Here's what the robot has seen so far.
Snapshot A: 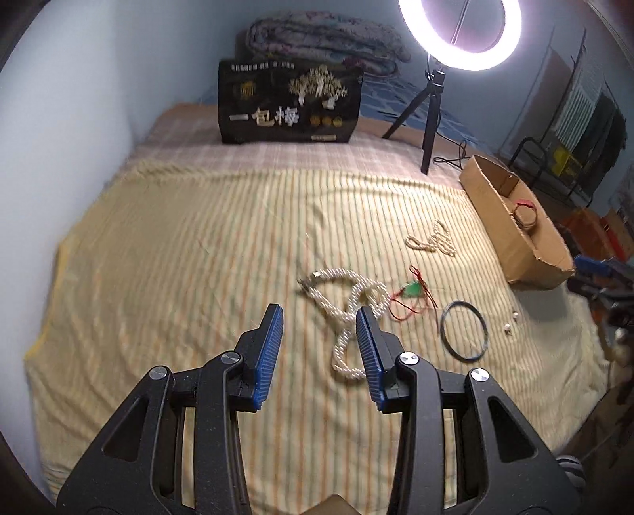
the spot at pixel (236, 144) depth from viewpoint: 36.1 centimeters
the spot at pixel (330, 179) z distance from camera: 32.9 centimeters
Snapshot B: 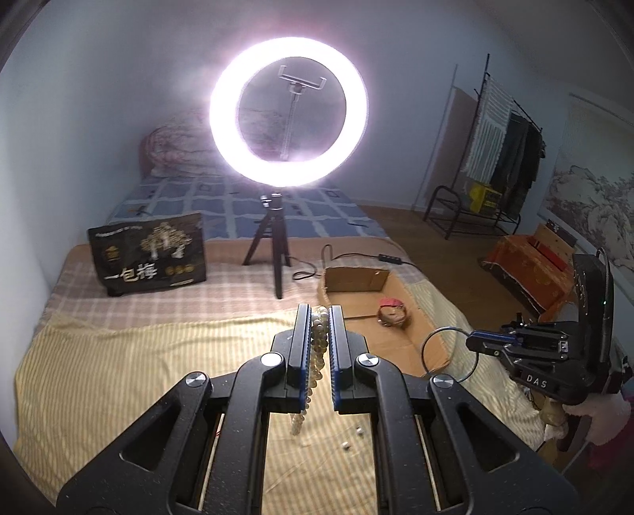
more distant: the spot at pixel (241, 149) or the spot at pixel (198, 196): the spot at pixel (198, 196)
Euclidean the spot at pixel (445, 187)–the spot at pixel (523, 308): 114.5 centimeters
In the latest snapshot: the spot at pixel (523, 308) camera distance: 117.6 centimeters
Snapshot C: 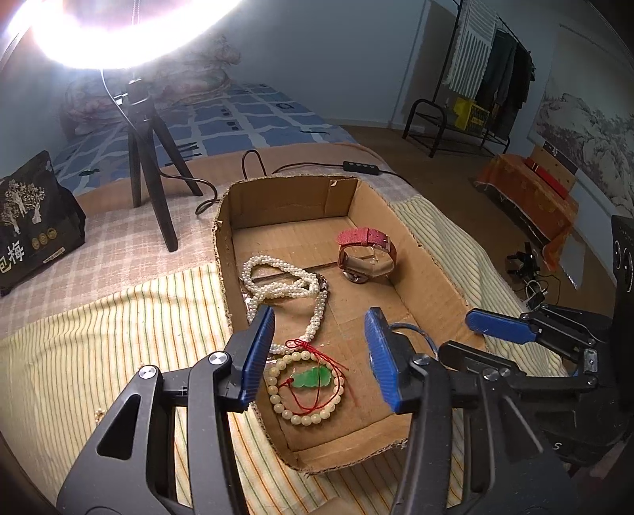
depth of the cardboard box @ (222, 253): 18.8 centimeters
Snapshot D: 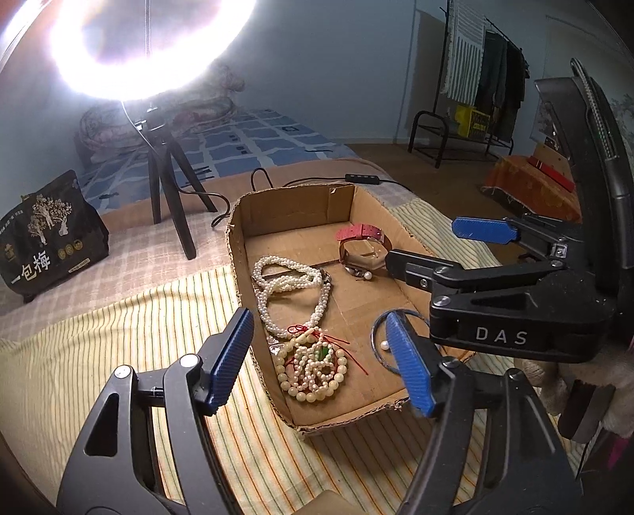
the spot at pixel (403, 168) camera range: 148.5 centimeters
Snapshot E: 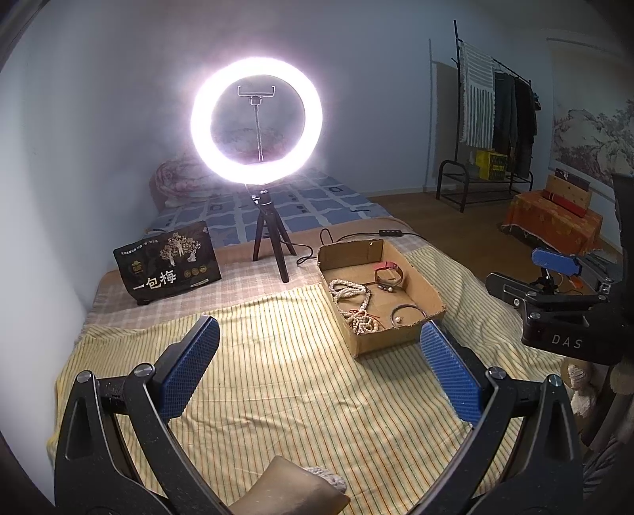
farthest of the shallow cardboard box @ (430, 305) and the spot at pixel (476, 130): the spot at pixel (476, 130)
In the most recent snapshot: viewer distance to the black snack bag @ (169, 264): 47.2 centimeters
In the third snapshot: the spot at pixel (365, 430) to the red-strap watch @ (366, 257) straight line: 18.4 centimeters
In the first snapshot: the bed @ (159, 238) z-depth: 22.3 centimeters
